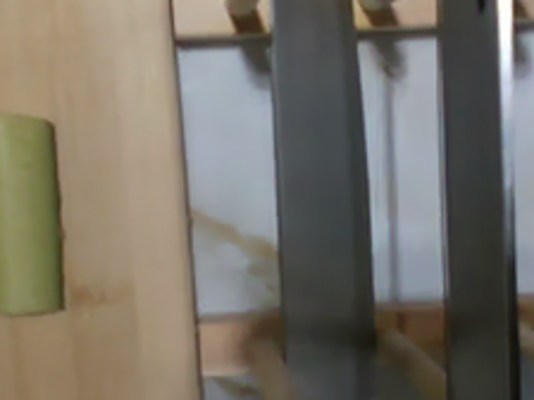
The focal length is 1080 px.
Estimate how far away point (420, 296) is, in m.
0.379
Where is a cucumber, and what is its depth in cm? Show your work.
Position in the image: (15, 189)
Opposite edges: (11, 116), (23, 313)
Apparent span = √((23 - 11)² + (313 - 116)²) = 197 px
Actual span ≈ 6.0 cm
Depth = focal length × actual span / apparent span = 1080 × 6.0 / 197 = 32.9 cm
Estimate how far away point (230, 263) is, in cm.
37.1
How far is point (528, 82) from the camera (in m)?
0.373
